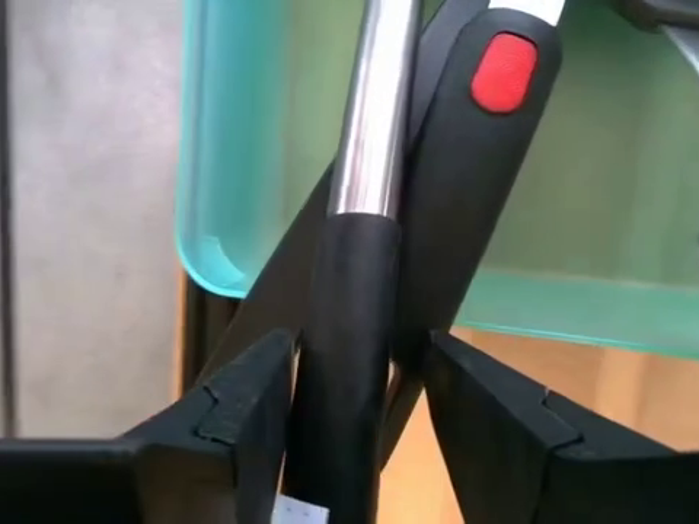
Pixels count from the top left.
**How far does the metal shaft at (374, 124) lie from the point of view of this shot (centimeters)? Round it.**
The range from the camera to the metal shaft at (374, 124) is 10 cm.

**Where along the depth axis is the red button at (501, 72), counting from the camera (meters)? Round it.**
The depth of the red button at (501, 72) is 0.10 m.

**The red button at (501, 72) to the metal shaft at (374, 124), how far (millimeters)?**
Measured in 3D, the distance from the red button at (501, 72) to the metal shaft at (374, 124) is 32 mm.

